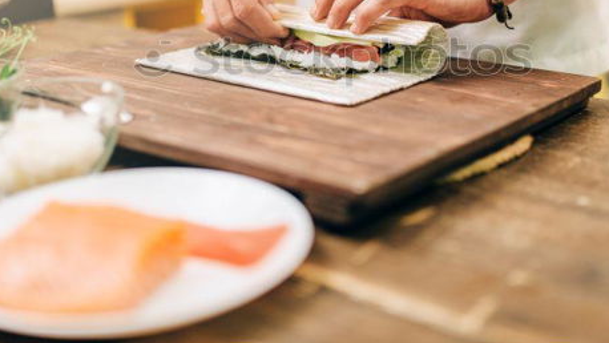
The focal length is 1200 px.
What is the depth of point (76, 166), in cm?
86.2
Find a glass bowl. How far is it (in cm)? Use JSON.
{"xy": [33, 130], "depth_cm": 85.4}
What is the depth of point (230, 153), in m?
0.881
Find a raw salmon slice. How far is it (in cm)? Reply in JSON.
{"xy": [99, 258], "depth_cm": 72.2}
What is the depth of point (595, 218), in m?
0.824
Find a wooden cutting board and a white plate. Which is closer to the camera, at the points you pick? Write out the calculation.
Wooden cutting board: pixel (322, 132), depth ~ 93.0 cm
White plate: pixel (146, 197), depth ~ 82.5 cm
Comparison: 82.5 < 93.0
Closer to the camera: white plate
